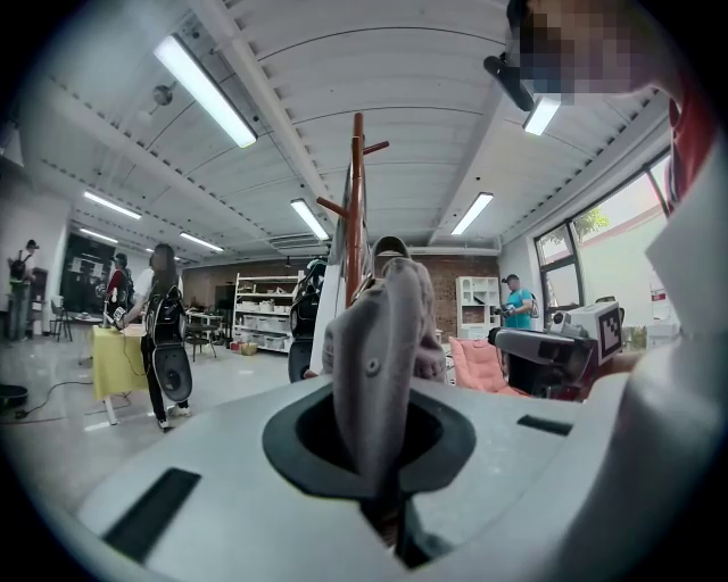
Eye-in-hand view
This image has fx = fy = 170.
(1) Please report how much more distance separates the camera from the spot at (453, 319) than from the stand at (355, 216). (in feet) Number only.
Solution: 10.6
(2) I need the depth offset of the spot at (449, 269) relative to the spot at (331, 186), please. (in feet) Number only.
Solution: 5.2
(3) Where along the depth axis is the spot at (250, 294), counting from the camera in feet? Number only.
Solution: 11.5
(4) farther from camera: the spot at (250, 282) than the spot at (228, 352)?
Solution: Yes
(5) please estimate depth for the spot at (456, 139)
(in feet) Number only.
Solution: 4.4
